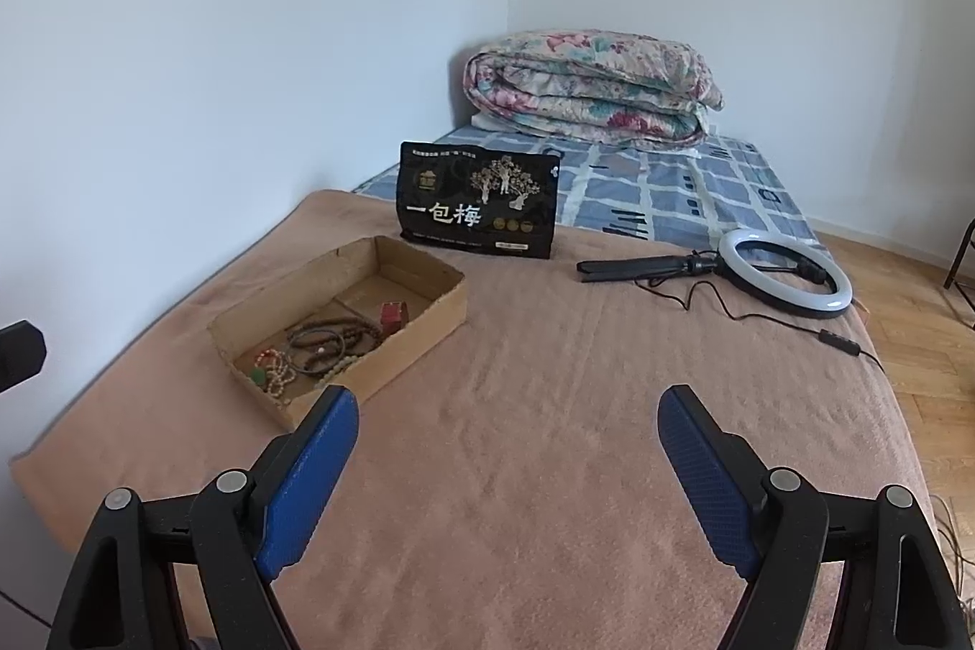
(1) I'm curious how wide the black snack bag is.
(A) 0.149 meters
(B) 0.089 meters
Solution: (A) 0.149 meters
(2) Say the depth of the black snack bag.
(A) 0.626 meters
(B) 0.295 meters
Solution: (A) 0.626 meters
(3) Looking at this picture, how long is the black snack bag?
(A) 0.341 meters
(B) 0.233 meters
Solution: (B) 0.233 meters
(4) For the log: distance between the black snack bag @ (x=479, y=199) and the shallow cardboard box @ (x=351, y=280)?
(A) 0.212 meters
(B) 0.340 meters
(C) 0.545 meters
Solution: (A) 0.212 meters
